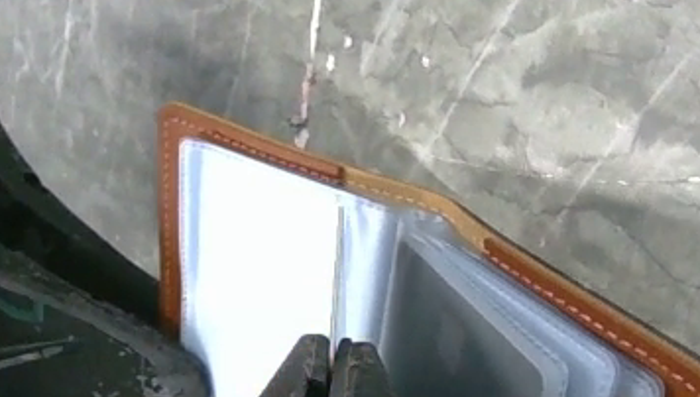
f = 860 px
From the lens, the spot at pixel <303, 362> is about 0.126 m away.
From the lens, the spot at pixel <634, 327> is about 0.144 m away.
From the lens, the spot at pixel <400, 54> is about 0.193 m away.
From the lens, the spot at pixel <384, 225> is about 0.172 m away.
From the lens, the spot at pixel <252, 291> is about 0.212 m away.
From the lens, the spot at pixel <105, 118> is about 0.348 m away.
